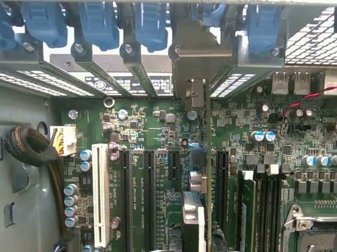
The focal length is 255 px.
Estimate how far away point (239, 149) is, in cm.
21.9
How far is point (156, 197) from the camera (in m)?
0.22
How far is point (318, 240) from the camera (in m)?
0.23
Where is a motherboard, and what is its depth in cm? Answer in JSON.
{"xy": [156, 128], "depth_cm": 21.6}
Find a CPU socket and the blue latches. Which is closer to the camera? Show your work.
CPU socket: pixel (324, 247), depth: about 22.7 cm
Blue latches: pixel (98, 23), depth: about 8.9 cm
Compare the depths: 8.9 < 22.7
Closer: blue latches
